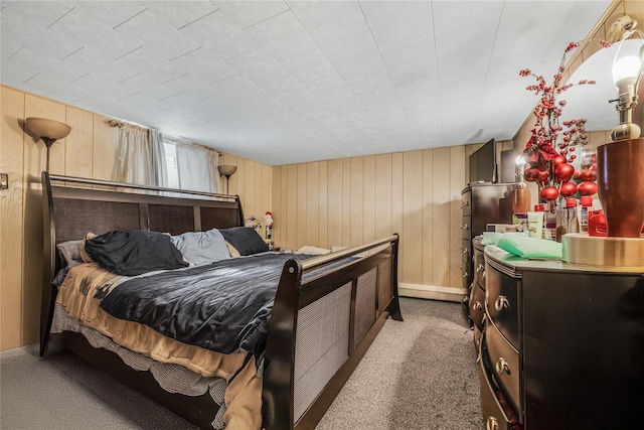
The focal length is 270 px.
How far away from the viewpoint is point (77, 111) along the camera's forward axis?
266cm

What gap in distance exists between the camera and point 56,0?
4.49 feet

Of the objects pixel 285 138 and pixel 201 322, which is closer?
pixel 201 322

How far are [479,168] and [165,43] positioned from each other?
351 centimetres

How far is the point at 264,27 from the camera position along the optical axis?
1.56m

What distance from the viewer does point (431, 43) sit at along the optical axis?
1.68 metres

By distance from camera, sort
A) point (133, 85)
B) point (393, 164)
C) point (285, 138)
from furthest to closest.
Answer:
1. point (393, 164)
2. point (285, 138)
3. point (133, 85)

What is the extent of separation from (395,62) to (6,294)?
3.60 metres

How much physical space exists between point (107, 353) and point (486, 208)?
137 inches

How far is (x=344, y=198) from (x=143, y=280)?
3.36 metres

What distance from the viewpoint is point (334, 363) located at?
5.30ft

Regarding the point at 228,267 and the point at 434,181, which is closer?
the point at 228,267

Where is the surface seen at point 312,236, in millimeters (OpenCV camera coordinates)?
(-175, 388, 5000)

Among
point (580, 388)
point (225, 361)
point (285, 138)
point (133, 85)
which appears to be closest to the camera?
point (580, 388)

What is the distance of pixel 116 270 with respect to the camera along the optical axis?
6.72ft

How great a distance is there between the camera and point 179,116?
2.82m

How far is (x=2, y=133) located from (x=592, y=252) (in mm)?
3777

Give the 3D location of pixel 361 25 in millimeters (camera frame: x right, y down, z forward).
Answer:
(224, -1064, 1533)

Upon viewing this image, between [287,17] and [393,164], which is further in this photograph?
[393,164]

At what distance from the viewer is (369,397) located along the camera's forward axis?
1.78 meters

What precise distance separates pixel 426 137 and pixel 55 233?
3990 mm

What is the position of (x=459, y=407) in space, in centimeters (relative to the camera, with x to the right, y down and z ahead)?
(84, 118, 167)

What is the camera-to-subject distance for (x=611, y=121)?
127 cm
